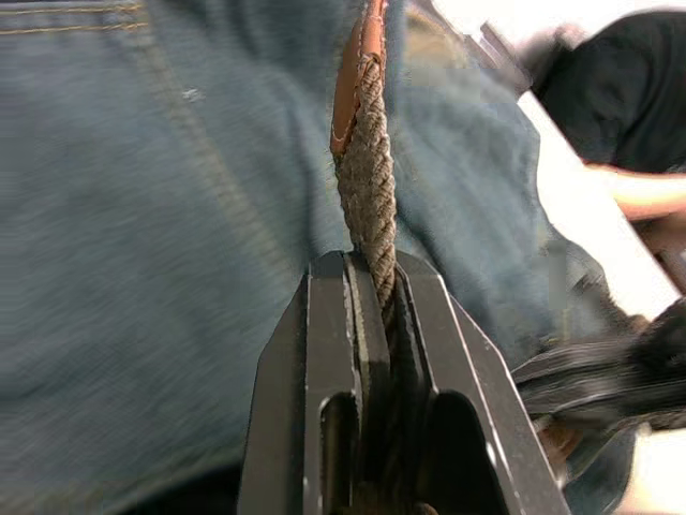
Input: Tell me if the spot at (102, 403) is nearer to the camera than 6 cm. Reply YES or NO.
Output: NO
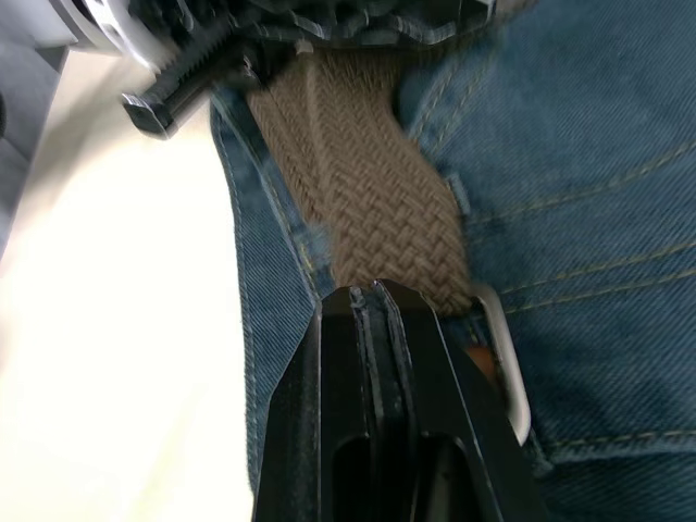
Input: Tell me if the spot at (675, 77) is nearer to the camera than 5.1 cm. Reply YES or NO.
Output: NO
